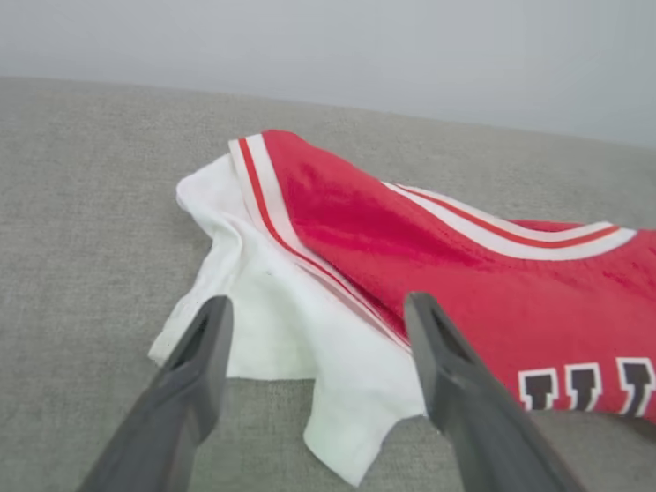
[request] Pixel (57,227) and the garment at (554,289): which of them is farther from the lens?
[reply] Pixel (57,227).
[request] Say the depth of pixel (380,330).
[reply] 17.8 centimeters.
[request] does pixel (104,108) exceed 20 centimeters in distance from the camera
Write 1 for yes and 0 for no.
[reply] 1
[request] Which is the more distant of pixel (621,376) and pixel (379,26)?
[reply] Pixel (379,26).
[request] Where along the depth axis is pixel (370,201), counting from the camera?
[reply] 20.2 centimeters.
[request] Estimate how far from the lens pixel (119,465) is.
[reply] 6.4 centimeters.
